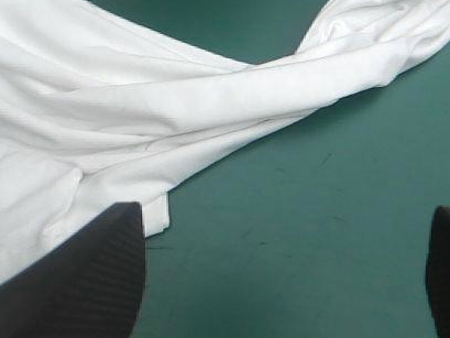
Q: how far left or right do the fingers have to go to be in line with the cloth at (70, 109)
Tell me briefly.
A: Probably 157 mm to the left.
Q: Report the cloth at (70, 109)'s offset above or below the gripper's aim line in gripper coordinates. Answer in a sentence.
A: Move 75 mm down.
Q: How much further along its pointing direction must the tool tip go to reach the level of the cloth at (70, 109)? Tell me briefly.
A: Approximately 270 mm.
